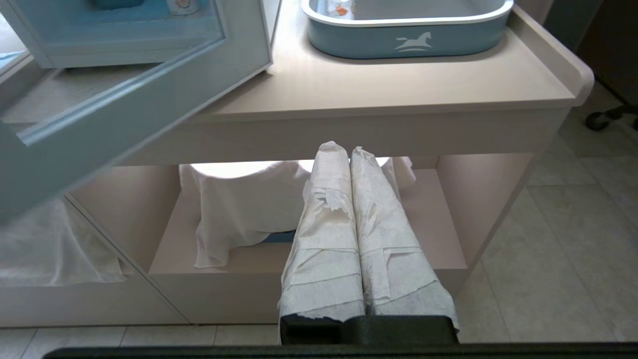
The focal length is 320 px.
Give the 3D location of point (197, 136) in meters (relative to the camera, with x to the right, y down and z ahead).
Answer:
(-0.182, -0.063, 0.481)

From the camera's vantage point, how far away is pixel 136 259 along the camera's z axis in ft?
2.60

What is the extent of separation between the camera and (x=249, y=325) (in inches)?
43.26

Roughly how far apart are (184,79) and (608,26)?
2374mm

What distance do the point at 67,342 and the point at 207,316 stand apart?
50.9 centimetres

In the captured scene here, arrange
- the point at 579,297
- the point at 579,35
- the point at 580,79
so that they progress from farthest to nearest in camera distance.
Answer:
1. the point at 579,35
2. the point at 579,297
3. the point at 580,79

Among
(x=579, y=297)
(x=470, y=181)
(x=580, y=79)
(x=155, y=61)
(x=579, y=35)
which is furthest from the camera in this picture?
(x=579, y=35)

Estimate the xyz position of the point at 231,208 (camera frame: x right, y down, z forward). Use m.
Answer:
(-0.210, 0.068, 0.762)

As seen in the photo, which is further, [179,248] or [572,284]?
[572,284]

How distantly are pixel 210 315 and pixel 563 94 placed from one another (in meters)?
1.06

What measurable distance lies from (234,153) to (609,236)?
1.52m

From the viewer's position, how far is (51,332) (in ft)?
3.71

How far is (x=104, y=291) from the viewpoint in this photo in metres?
0.91

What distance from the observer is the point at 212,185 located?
0.73m

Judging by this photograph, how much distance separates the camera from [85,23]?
1.820ft

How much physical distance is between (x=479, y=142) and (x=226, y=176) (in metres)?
0.50

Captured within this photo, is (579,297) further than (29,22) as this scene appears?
Yes

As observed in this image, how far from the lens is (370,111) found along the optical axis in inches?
17.46

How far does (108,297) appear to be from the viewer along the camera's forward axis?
0.93 metres

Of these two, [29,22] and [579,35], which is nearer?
[29,22]

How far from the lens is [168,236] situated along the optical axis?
89.9 cm

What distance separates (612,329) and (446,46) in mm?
1176

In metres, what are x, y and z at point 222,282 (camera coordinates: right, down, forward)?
(-0.261, 0.275, 0.860)
